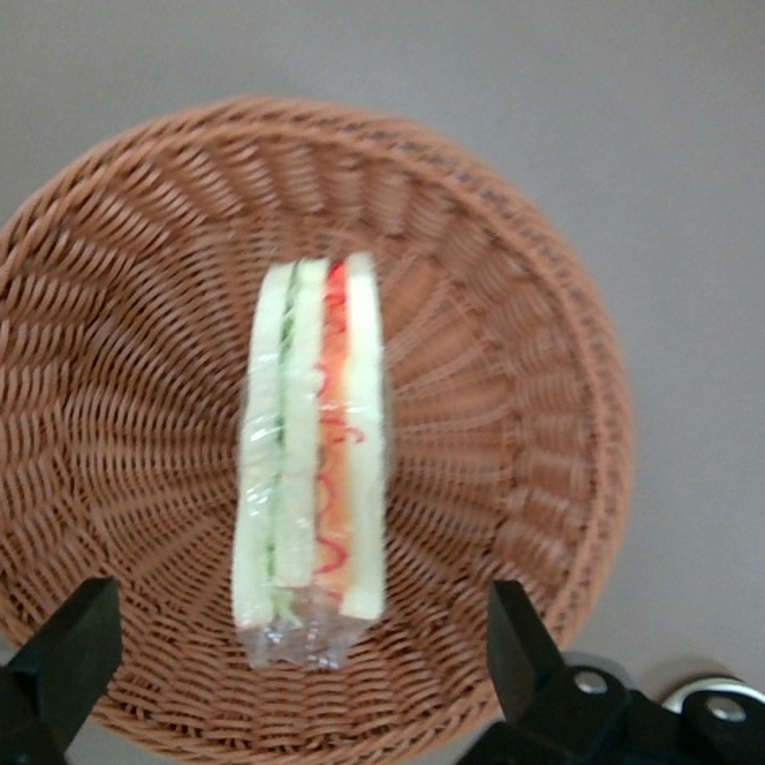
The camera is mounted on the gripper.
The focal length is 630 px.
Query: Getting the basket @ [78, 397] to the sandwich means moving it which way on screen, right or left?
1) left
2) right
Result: 2) right
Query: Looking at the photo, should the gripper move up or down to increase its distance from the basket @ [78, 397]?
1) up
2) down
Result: 2) down
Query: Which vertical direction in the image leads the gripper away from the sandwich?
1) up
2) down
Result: 2) down
